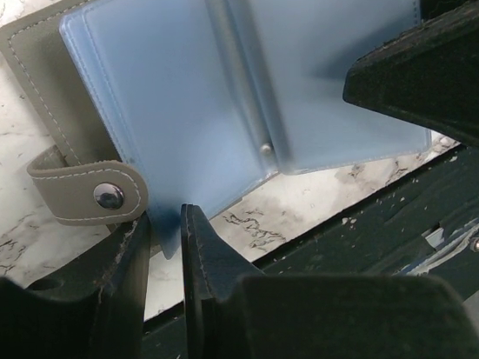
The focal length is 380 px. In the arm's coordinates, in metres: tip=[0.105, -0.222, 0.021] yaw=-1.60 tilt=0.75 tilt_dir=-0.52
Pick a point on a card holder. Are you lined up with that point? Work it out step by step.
Card holder: pixel (216, 48)
Where the gripper would land if lowered vertically: (167, 212)
Gap right in the picture: about 0.020 m
Gap up in the picture: about 0.063 m
Picture right, in the arm's axes = (cos(yaw), sin(yaw)) = (cos(-1.60), sin(-1.60)) = (-0.029, -1.000)
Picture up, in the arm's axes = (-sin(yaw), cos(yaw)) = (1.000, -0.029)
Move = gap right * picture right + gap up * picture up = 0.020 * (-0.029, -1.000) + 0.063 * (1.000, -0.029) = (0.062, -0.022) m
New position = tip + move = (0.105, -0.222) + (0.062, -0.022) = (0.167, -0.244) m
Distance to move = sqrt(0.062^2 + (-0.022)^2) = 0.066 m
Lined up (within 0.02 m)? 0.066 >= 0.02, so no
